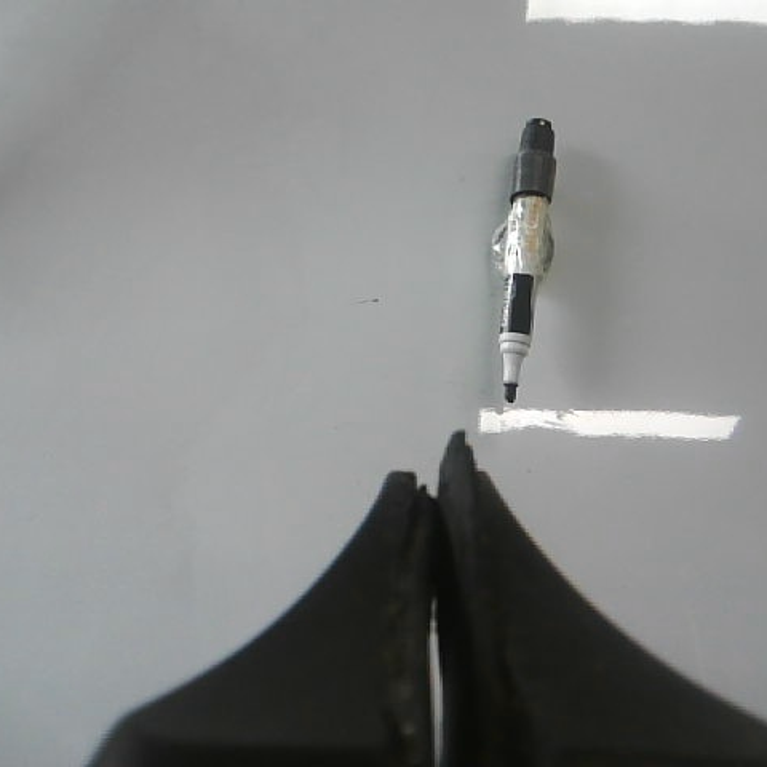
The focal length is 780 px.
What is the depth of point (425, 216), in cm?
38.7
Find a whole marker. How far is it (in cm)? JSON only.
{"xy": [523, 258], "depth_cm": 35.6}
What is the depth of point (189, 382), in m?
0.370
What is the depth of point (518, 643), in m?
0.073
